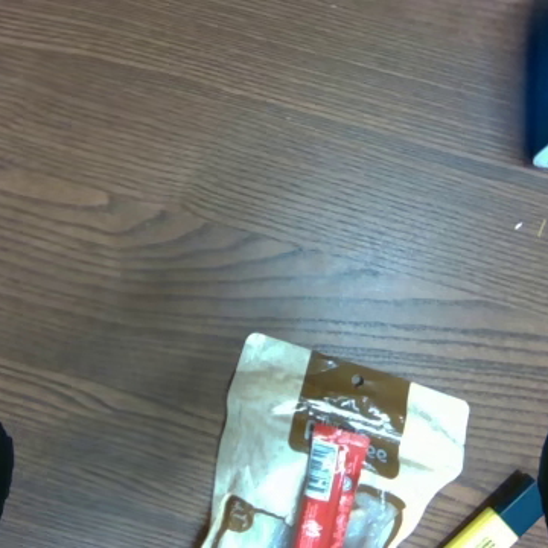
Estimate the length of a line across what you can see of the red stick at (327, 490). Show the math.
Real size ≈ 3.0 cm
Edges: (304, 485), (353, 496)
Size in pixels = √((353 - 304)² + (496 - 485)²) = 50 px
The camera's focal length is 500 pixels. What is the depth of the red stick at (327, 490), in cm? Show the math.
Distance from the camera = focal length × real size / size in pixels = 500 × 3.0 / 50 = 30.0 cm
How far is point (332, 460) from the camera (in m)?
0.29
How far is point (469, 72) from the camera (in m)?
0.34
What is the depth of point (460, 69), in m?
0.34
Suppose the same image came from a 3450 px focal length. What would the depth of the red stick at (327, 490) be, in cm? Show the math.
Distance from the camera = focal length × real size / size in pixels = 3450 × 3.0 / 50 = 207.0 cm
